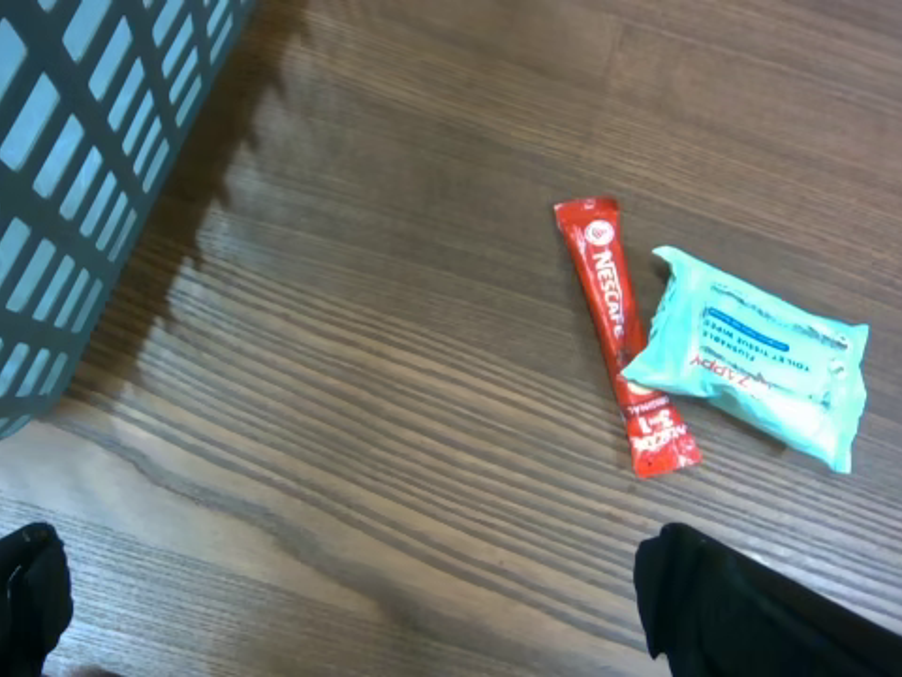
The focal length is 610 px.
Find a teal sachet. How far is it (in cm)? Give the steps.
Pixel: (760, 354)
Edge pixels: (652, 318), (864, 404)
Apparent span = √((864 − 652)² + (404 − 318)²) = 229 px
Actual span ≈ 11.6 cm
Distance = focal length × actual span / apparent span = 610 × 11.6 / 229 = 30.9 cm
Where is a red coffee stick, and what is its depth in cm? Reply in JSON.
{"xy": [622, 339], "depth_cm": 32.5}
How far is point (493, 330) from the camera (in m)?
0.33
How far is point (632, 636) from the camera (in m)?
0.31
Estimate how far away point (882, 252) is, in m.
0.35
